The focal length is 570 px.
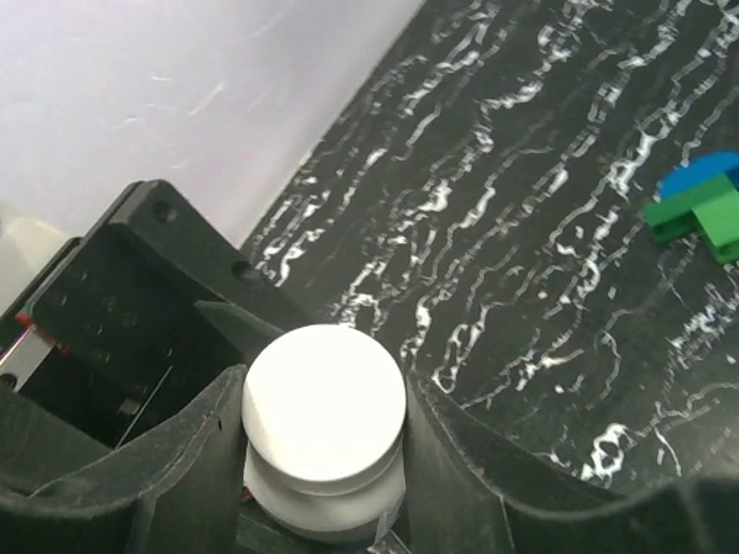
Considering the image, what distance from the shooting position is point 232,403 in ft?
0.391

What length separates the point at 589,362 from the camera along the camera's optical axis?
492 millimetres

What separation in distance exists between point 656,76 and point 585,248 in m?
0.187

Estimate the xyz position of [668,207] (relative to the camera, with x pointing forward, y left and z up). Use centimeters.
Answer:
(48.0, -24.1, 5.5)

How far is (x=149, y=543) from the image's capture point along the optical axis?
0.064 meters

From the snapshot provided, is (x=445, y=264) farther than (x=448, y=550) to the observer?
Yes

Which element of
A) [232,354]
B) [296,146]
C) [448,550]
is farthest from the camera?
[296,146]

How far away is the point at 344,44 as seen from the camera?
2.711ft

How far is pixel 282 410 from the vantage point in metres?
0.130

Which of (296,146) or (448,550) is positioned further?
(296,146)

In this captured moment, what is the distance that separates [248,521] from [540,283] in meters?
0.440

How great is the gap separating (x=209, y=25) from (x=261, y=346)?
24.32 inches

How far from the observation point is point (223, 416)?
4.29 inches

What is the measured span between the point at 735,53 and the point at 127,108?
0.635m

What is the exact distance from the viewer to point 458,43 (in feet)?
2.426

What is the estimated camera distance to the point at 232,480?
11.6cm

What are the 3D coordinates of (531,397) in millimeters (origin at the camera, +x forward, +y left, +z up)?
(505, -141, -106)

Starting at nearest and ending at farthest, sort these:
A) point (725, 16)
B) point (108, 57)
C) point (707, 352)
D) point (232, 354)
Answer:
point (232, 354)
point (707, 352)
point (725, 16)
point (108, 57)

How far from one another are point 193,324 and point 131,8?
1.879 ft

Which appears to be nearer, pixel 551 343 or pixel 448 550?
pixel 448 550

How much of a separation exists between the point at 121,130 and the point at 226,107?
0.462ft

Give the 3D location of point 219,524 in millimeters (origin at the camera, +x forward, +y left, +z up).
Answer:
(103, 28, -46)

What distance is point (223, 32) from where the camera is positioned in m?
0.712
